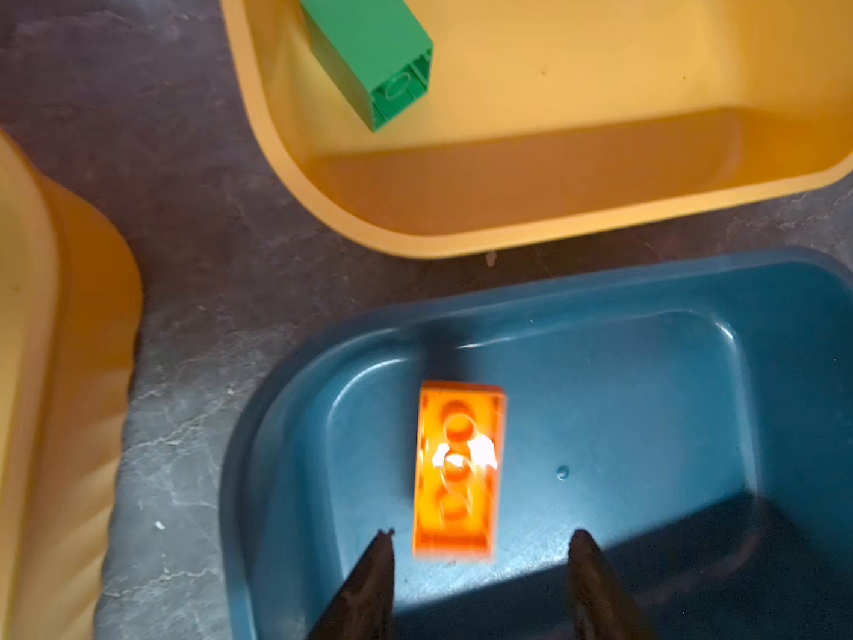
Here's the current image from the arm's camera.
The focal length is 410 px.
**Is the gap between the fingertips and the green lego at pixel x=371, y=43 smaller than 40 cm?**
Yes.

